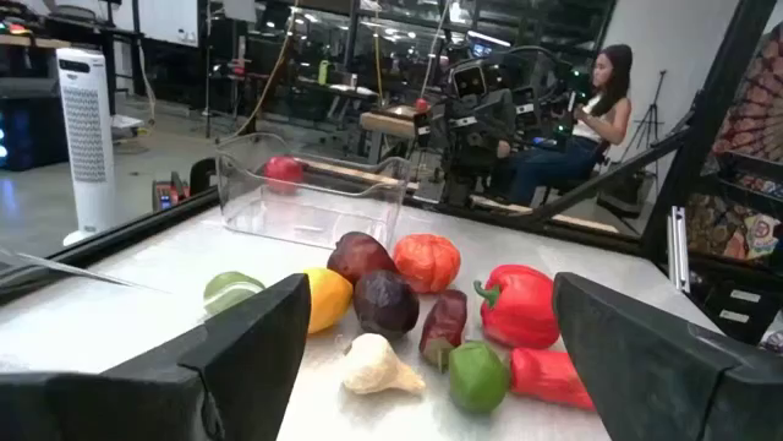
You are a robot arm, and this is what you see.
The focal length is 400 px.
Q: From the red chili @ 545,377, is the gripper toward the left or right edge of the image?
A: left
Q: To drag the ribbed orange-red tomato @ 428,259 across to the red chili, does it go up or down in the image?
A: down
